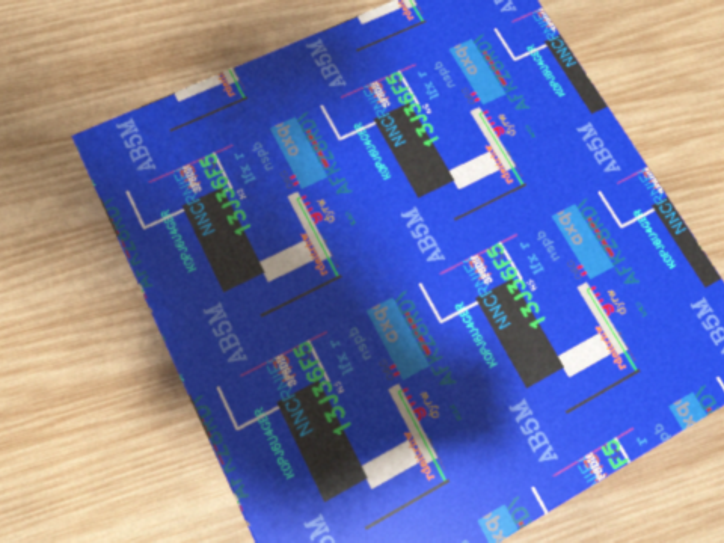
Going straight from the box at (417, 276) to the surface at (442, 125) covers five centimetres.
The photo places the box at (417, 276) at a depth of eighteen centimetres.
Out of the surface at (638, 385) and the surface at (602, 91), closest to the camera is the surface at (638, 385).
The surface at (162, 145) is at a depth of nineteen centimetres.
